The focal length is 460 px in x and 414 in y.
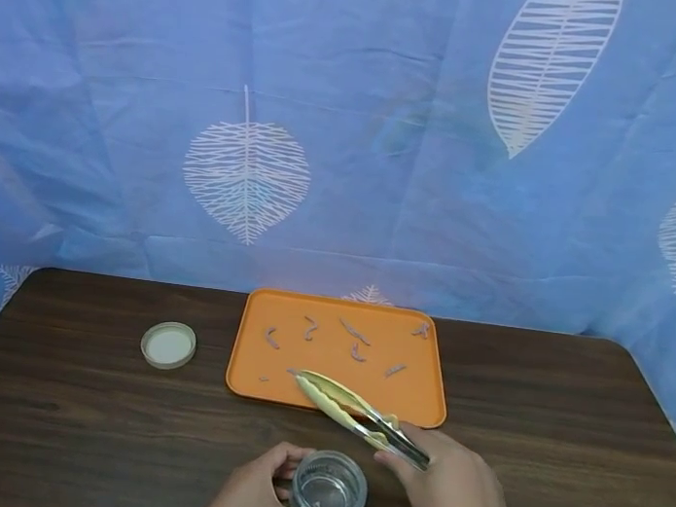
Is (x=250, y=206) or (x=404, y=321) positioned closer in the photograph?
(x=250, y=206)

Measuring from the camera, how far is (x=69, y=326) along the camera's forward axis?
657 millimetres

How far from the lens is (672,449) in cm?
70.4

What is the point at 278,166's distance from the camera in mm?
585

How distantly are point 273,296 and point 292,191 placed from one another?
0.231 metres

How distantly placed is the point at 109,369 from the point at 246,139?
404mm

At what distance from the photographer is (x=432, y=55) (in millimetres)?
464

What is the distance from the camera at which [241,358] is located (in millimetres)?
674

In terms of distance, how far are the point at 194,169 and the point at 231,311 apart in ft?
0.904

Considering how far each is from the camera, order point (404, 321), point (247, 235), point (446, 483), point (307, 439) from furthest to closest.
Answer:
point (404, 321) → point (247, 235) → point (307, 439) → point (446, 483)

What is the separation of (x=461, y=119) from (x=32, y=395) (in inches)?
25.74

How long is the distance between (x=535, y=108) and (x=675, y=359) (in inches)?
18.79

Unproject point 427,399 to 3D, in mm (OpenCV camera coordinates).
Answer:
(119, 222, 676)

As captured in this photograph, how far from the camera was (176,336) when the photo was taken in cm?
66.2

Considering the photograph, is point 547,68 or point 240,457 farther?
point 240,457

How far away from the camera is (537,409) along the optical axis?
0.691 m

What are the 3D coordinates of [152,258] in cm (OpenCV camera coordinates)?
(-30.2, 0.9, 71.9)

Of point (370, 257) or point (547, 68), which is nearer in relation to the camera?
point (547, 68)

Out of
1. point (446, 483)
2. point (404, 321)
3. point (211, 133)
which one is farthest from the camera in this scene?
point (404, 321)

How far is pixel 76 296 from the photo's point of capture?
706 millimetres

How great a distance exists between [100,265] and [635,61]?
2.481ft

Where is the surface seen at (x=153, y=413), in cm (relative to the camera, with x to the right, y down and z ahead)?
(-24.3, 23.5, 58.7)

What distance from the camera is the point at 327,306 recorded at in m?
0.773
